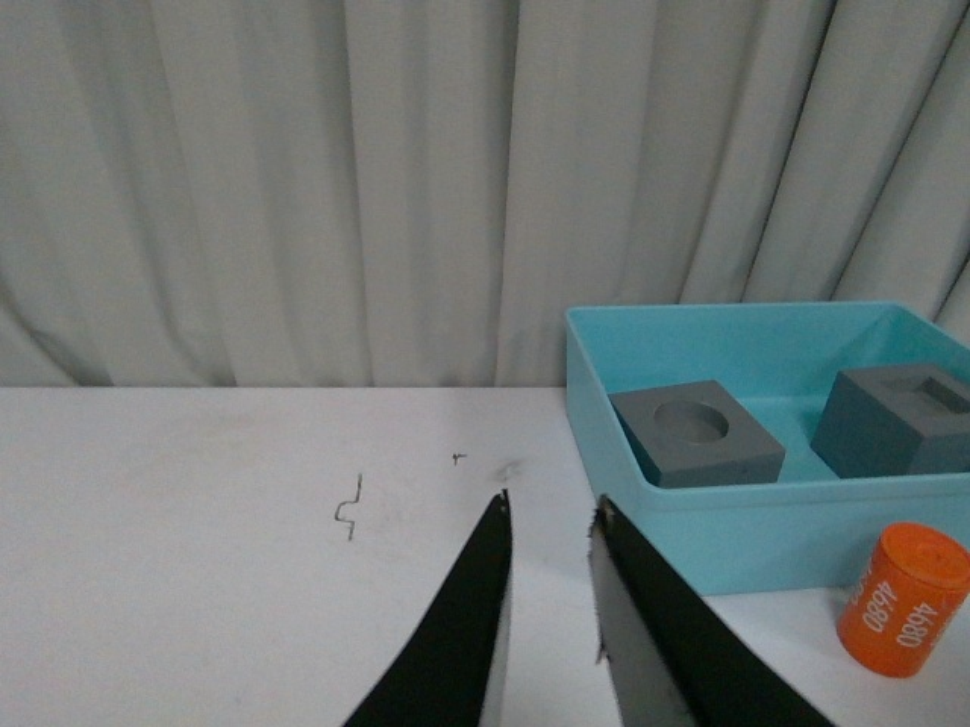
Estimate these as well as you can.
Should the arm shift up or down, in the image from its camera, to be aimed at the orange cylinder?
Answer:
down
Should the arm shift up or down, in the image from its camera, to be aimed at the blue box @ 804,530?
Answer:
down
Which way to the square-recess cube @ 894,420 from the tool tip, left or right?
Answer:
right
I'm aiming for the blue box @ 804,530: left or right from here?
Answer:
right
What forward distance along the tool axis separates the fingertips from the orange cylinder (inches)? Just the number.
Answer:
5.4
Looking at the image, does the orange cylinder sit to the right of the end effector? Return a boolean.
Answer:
True
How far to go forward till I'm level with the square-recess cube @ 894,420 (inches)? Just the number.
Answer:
10.9
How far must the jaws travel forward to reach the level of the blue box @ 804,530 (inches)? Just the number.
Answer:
7.3
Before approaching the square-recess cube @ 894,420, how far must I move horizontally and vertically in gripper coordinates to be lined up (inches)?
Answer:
11.2 right, 6.9 down
